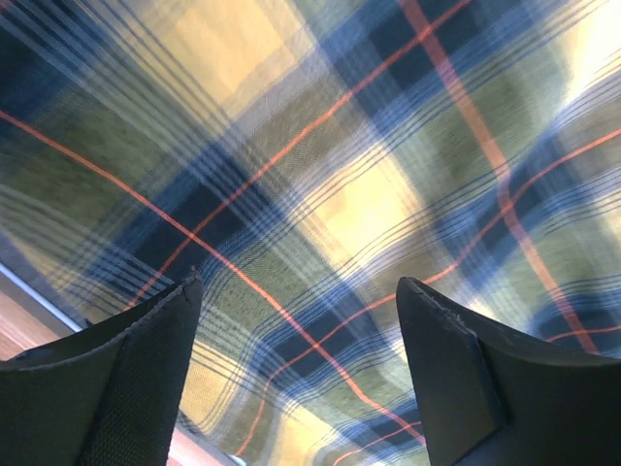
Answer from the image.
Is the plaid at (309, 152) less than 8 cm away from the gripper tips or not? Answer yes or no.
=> yes
